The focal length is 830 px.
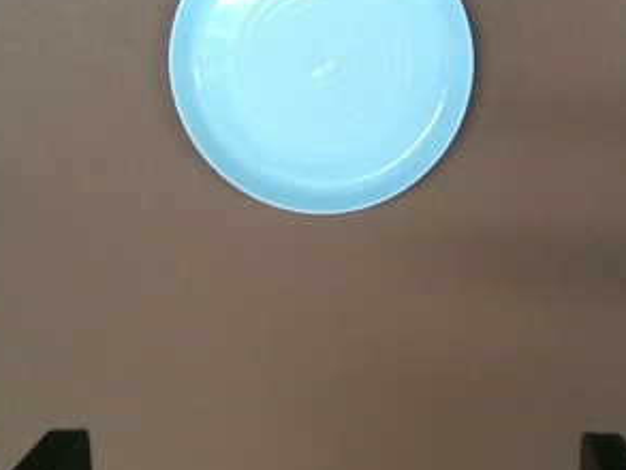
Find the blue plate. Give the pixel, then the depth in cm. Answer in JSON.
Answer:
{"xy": [321, 90], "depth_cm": 51.7}

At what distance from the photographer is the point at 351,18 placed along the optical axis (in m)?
0.50

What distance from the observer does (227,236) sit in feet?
1.81

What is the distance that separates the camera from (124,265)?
56.4cm

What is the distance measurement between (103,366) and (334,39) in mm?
271

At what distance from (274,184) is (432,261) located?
114mm

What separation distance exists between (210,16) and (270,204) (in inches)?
4.83

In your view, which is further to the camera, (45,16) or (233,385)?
(233,385)

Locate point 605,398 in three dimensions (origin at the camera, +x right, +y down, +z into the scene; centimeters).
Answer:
(19.8, 11.0, 55.3)

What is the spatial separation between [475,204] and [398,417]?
0.16 metres

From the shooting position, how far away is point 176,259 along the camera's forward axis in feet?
1.84

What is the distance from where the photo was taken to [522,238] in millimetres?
532

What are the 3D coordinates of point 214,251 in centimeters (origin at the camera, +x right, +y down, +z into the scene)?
(-6.4, 1.0, 55.6)

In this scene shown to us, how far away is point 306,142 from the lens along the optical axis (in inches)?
20.74

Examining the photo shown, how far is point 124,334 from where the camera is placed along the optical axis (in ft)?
1.89

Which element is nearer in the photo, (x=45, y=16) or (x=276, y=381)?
(x=45, y=16)

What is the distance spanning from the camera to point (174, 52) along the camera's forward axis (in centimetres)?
50.9

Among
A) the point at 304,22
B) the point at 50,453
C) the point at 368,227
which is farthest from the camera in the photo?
the point at 368,227
